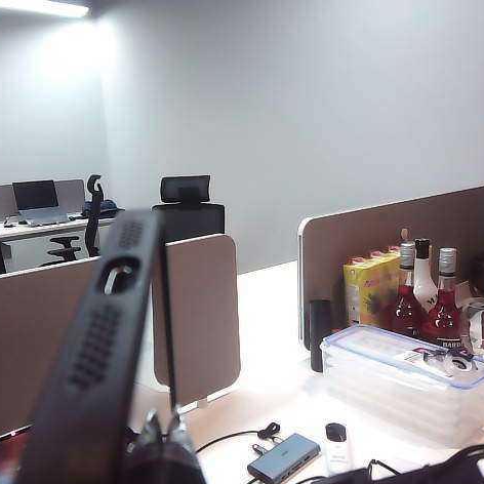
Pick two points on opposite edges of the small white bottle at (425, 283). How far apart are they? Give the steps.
Real size ≈ 16.1 cm
Edges: (425, 238), (425, 309)
Apparent size = 309 − 238 = 71 px
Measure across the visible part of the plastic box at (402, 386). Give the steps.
Real size ≈ 16.2 cm
Edges: (392, 422), (417, 341)
Apparent size = √((417 − 392)² + (422 − 341)²) = 85 px
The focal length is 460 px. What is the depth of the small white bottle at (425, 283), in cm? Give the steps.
Depth = focal length × real size / apparent size = 460 × 16.1 / 71 = 104.3 cm
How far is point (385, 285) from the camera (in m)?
1.10
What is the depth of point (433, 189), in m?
2.25
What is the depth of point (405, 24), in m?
2.23
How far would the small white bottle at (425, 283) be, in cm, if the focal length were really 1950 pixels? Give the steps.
Depth = focal length × real size / apparent size = 1950 × 16.1 / 71 = 442.2 cm
